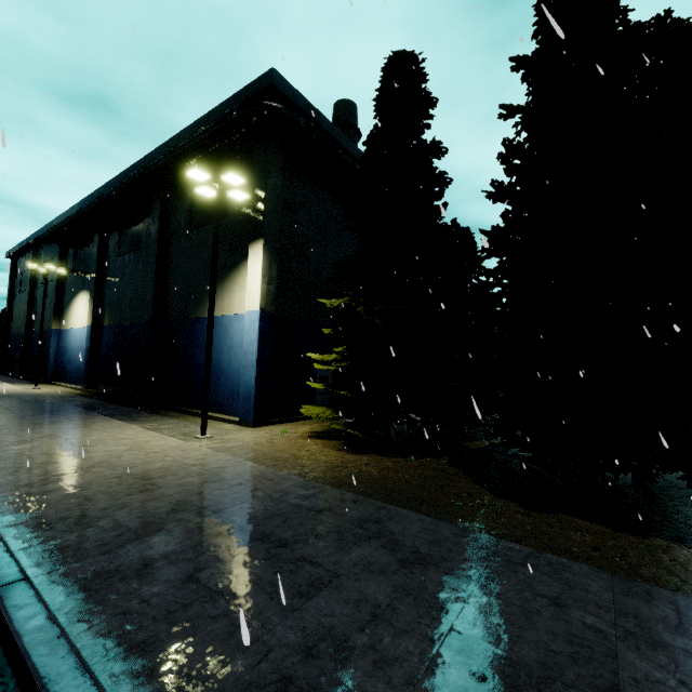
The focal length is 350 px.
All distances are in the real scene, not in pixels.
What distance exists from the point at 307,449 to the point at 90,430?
798cm

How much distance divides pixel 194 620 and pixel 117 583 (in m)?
1.29

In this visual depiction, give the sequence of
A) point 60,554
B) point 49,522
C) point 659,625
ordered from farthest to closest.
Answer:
point 49,522
point 60,554
point 659,625

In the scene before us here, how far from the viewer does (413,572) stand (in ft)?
15.3

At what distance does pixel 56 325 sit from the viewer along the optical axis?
33438 mm

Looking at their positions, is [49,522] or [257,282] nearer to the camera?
[49,522]

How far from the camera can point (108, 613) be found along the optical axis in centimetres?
370

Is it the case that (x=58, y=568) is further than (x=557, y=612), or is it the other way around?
(x=58, y=568)

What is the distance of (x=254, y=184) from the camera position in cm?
1628

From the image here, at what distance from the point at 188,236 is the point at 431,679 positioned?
22196mm

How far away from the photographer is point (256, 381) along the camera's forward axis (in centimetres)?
1540

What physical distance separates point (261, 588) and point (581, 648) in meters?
3.48

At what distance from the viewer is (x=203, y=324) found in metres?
18.9

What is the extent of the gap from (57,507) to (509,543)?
7820mm

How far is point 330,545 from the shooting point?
528 centimetres

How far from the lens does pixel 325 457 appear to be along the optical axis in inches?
424

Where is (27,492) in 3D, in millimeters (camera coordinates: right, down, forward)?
(-6255, 2878, 6797)

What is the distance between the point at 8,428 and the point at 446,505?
49.1 feet

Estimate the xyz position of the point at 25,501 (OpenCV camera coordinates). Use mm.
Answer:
(-5929, 2869, 6398)

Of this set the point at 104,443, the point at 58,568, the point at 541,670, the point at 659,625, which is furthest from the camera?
the point at 104,443

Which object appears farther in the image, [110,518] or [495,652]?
[110,518]

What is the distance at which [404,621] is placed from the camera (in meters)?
3.77

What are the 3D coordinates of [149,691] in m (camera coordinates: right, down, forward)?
(-1.62, 2.85, 2.85)
